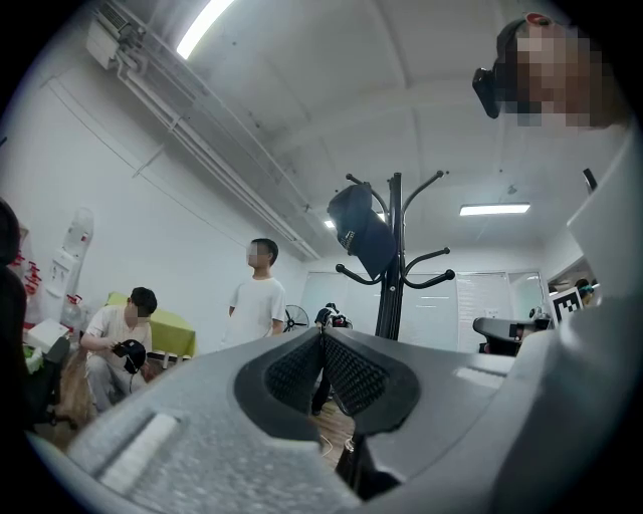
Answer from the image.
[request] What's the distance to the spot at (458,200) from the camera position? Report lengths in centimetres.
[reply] Roughly 234 cm.
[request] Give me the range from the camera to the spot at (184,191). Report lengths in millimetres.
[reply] Its depth is about 1732 mm.
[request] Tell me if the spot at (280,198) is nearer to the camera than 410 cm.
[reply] Yes.
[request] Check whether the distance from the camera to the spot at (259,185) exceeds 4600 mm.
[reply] No.
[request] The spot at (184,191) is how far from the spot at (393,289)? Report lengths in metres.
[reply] That's roughly 2.84 m.
